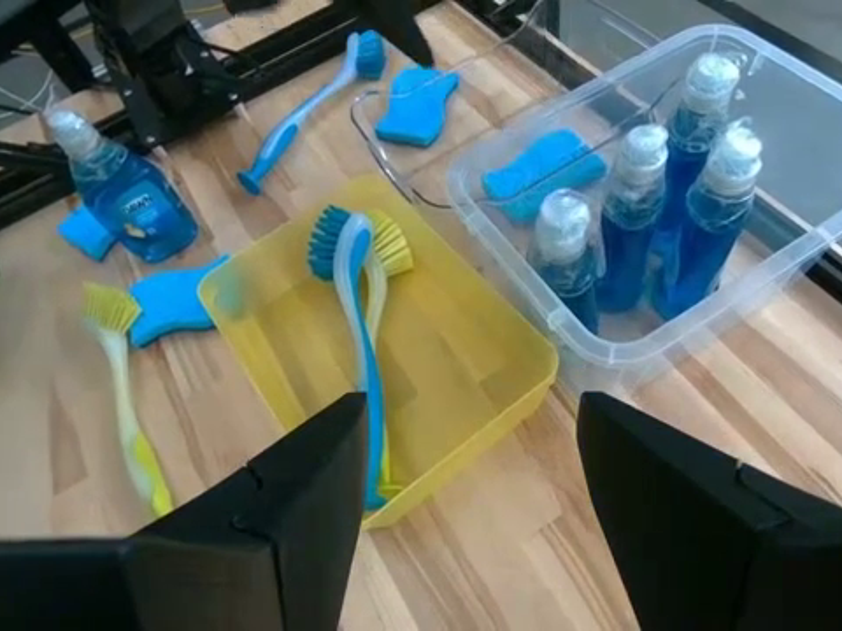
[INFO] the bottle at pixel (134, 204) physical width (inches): 3
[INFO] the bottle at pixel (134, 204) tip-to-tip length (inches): 7
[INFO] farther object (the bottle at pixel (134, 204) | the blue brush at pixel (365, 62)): blue brush
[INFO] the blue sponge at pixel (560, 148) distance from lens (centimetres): 55
